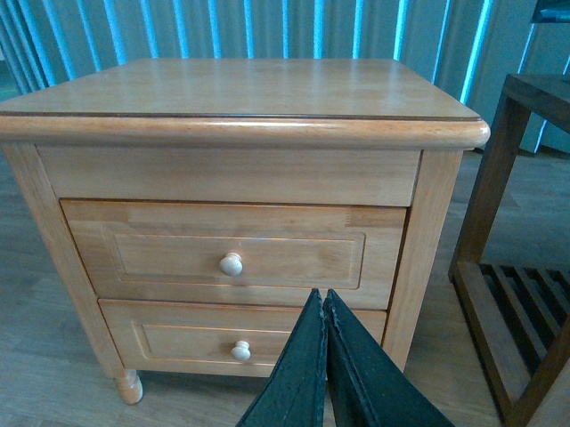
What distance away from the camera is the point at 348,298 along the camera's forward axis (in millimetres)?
428

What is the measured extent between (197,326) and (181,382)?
0.782 ft

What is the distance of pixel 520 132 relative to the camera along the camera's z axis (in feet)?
2.13

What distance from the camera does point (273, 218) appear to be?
1.217ft

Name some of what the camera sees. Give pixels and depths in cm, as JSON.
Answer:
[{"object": "honey-brown wooden cabinet", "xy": [241, 178], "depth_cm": 34.6}]

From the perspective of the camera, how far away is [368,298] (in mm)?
427

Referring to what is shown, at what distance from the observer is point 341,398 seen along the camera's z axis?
0.07 m

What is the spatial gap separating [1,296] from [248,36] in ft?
4.06

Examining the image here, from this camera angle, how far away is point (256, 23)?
1.42 meters

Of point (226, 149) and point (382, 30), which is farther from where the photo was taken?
point (382, 30)

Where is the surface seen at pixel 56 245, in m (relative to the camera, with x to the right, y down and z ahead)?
(-0.265, 0.032, 0.407)

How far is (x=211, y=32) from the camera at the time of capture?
4.703 feet

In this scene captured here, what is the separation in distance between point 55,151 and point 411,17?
1.41 m

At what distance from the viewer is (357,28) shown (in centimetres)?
138.6

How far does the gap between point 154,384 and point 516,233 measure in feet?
3.50

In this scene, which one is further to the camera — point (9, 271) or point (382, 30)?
point (382, 30)

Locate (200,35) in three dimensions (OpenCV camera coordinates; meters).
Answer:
(-0.346, -0.749, 1.442)

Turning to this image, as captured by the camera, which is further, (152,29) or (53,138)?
(152,29)
